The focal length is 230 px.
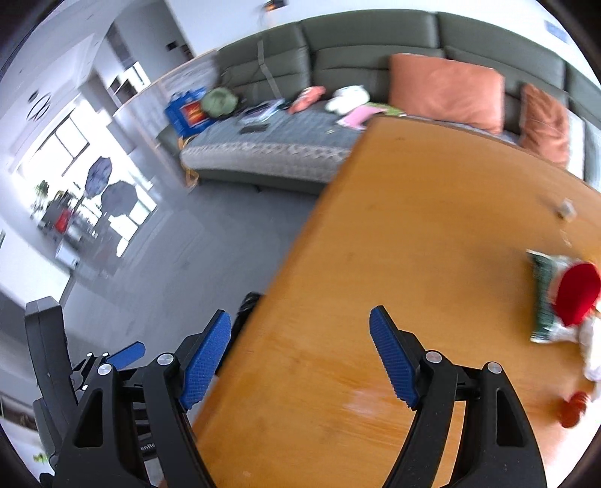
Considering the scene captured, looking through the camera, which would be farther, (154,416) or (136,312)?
(136,312)

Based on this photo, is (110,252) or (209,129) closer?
(209,129)

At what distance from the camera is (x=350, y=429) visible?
0.154 metres

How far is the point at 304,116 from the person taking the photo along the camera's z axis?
980 millimetres

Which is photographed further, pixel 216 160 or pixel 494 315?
pixel 216 160

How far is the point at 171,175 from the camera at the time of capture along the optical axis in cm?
151.4

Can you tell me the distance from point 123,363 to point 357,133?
3.062 ft

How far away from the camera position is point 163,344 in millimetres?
1025

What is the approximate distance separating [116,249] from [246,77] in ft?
6.456

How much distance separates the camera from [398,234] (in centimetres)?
24.3

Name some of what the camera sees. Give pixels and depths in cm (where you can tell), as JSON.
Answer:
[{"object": "green wrapper", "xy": [543, 300]}, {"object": "wooden table", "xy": [413, 244], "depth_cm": 23.1}, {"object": "small grey scrap", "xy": [565, 209]}, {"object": "grey-green sofa", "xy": [338, 49]}]

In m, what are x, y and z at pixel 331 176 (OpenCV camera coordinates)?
(0.114, -0.295, 0.836)

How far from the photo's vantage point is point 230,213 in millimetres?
1395

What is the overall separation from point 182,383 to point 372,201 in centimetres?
27.6

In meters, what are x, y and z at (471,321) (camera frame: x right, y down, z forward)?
(0.164, 0.065, 0.170)

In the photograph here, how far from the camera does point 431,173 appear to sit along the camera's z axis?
276mm

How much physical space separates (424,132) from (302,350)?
0.402 meters

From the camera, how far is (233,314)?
1.010 m
